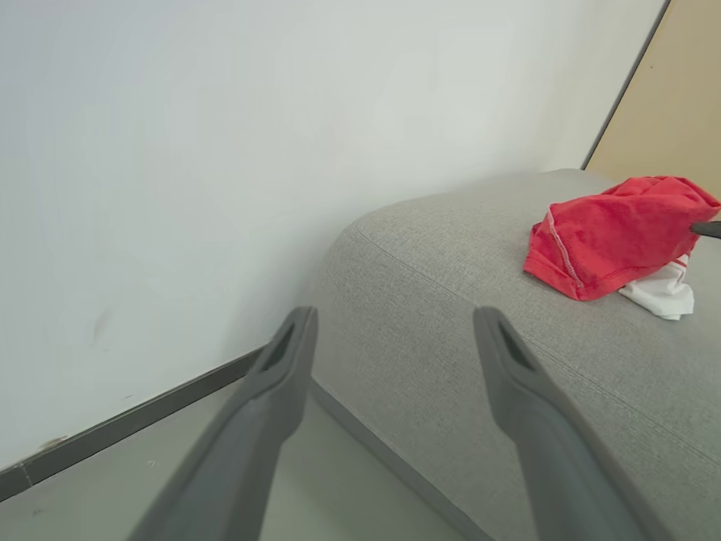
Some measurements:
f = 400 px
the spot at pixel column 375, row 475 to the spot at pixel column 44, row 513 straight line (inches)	14.9
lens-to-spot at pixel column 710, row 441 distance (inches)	11.2
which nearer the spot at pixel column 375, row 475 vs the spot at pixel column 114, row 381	spot at pixel column 114, row 381
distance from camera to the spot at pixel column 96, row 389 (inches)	18.6
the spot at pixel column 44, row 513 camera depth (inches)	17.5
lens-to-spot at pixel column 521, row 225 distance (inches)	19.5
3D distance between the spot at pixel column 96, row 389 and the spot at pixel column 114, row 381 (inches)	0.7
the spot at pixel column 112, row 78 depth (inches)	12.5
